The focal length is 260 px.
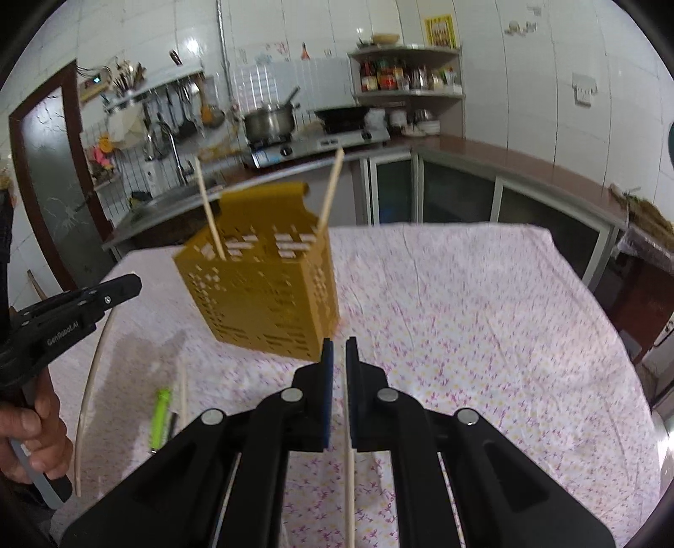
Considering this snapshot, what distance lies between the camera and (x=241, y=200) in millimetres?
258

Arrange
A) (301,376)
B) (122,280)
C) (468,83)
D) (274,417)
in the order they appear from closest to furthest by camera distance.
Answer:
(274,417)
(301,376)
(122,280)
(468,83)

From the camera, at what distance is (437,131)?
1507 mm

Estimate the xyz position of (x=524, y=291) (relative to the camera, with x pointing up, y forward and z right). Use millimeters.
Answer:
(-21, 302, 269)

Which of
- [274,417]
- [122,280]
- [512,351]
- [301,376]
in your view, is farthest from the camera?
[512,351]

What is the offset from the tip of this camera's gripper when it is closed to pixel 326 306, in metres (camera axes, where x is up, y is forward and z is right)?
(0.006, 0.136, -0.012)

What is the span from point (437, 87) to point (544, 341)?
5.402 feet

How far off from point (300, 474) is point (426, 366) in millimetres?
161

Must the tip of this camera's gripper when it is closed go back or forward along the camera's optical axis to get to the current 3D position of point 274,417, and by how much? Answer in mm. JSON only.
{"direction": "back", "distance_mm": 62}

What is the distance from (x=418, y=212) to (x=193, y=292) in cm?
136.8

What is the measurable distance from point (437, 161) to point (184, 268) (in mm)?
1223

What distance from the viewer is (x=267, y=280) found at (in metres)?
0.21

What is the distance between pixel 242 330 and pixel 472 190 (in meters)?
1.16

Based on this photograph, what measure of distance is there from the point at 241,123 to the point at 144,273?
1.18 meters

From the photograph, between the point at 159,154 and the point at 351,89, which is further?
the point at 351,89

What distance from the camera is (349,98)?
4.846 feet

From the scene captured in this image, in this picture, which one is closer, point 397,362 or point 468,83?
point 397,362

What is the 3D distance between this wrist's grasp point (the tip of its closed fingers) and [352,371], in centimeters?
3.7

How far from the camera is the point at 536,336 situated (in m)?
0.24

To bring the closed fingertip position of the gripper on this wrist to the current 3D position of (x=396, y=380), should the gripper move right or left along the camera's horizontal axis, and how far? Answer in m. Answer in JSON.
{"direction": "right", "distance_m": 0.057}

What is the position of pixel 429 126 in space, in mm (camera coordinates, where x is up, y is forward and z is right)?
(1033, 1480, 628)

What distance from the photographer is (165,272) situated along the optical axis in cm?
45.3

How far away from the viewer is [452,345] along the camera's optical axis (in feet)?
0.85

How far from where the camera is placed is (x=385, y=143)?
121.7 centimetres

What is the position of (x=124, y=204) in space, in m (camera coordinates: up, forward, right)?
(0.426, 1.097, -1.252)

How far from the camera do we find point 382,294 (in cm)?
34.2
